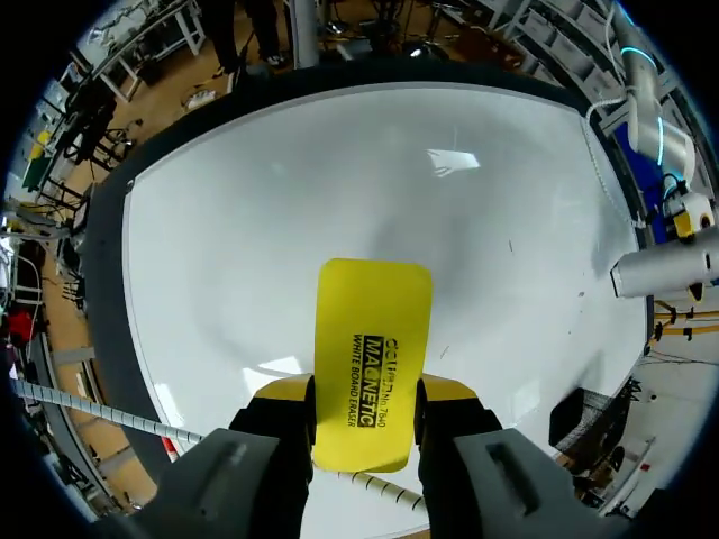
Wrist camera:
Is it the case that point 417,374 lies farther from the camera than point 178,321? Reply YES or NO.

NO

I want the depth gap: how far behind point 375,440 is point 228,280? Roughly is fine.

The gap is 10 cm.

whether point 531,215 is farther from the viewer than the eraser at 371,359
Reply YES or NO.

YES

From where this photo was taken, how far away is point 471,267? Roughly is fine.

Roughly 21 cm from the viewpoint.

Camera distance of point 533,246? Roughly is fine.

About 22 cm from the camera.

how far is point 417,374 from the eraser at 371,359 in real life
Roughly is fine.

Roughly 2 cm.

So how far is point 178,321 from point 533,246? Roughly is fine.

Somewhere around 39 cm.

